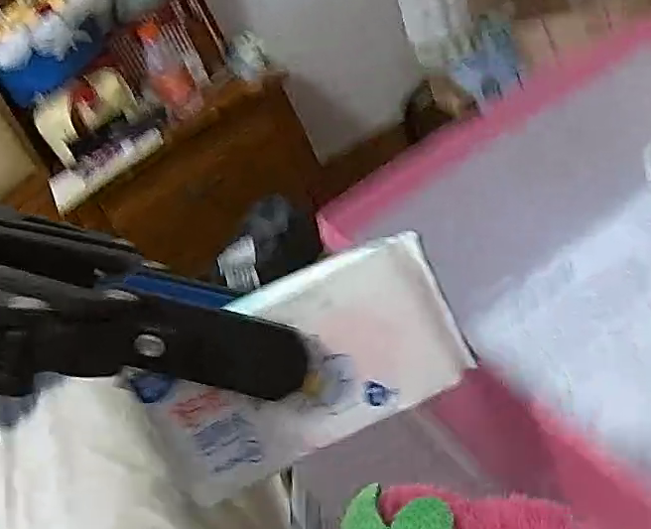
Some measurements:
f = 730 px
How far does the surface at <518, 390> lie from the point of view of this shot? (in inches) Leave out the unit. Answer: 8.4
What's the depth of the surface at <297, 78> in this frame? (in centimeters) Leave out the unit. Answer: 173.0
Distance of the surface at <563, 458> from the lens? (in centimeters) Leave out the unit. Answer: 21.2
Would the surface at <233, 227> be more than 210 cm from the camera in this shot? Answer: No.
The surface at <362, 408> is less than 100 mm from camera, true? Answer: No.
